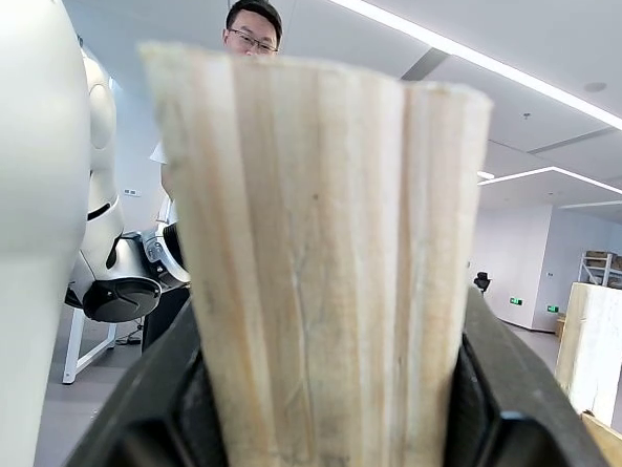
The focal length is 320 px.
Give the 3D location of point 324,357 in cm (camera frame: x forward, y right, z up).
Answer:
(5.6, 0.3, -2.3)

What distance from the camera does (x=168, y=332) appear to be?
63 mm

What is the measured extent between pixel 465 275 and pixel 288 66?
0.04 meters

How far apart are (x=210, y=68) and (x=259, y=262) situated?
3.0cm

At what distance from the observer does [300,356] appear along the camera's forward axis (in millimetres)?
57

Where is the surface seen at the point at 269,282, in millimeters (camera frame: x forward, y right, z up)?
(55, -7, -9)

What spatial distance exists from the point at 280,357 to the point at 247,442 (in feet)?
0.07

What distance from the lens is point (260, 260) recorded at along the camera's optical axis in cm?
5.5

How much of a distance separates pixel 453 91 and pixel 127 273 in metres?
0.38

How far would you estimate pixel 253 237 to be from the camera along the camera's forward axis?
2.15 inches

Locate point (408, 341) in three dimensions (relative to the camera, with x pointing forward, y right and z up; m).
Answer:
(0.056, 0.018, -0.020)

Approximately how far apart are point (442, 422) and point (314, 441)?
0.083 feet

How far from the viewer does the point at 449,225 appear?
0.05 meters

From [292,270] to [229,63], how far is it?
1.27 inches

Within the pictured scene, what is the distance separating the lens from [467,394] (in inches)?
2.04

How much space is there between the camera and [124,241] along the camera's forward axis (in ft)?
1.20

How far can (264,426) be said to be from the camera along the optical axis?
5.9 cm

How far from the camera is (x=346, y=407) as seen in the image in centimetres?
5.8
